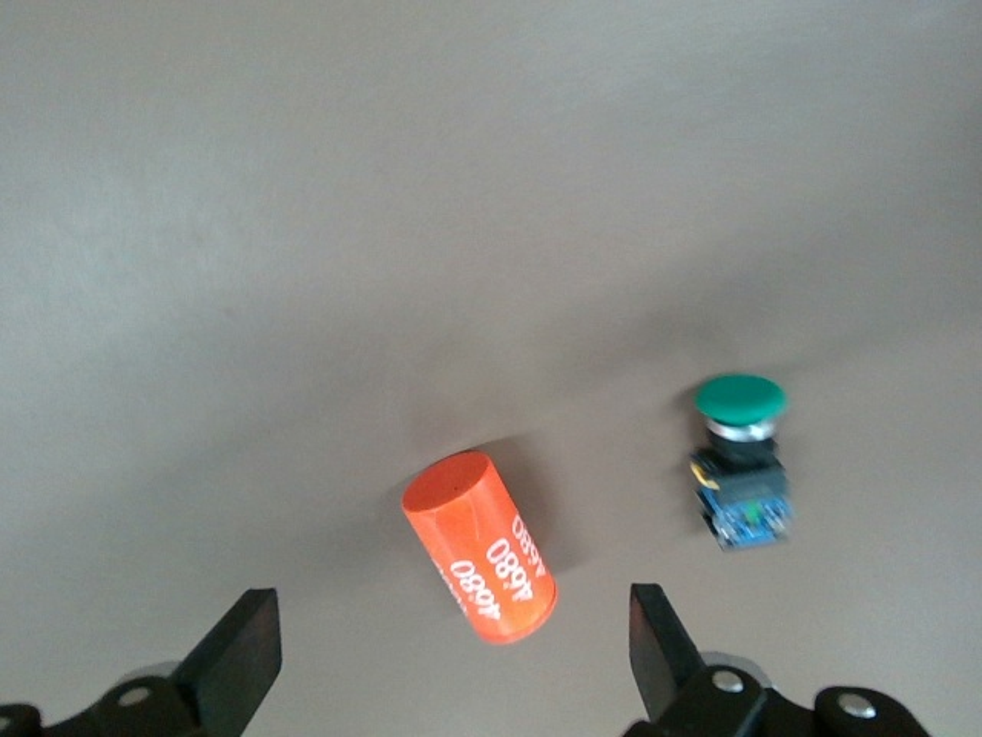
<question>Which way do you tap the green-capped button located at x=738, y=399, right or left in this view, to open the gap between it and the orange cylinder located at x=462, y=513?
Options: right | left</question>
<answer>right</answer>
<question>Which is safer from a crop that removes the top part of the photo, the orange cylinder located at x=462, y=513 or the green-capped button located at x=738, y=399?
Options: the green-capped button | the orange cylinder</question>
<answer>the orange cylinder</answer>
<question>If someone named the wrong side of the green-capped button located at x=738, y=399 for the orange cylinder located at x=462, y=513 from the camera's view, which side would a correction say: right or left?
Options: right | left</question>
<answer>left</answer>
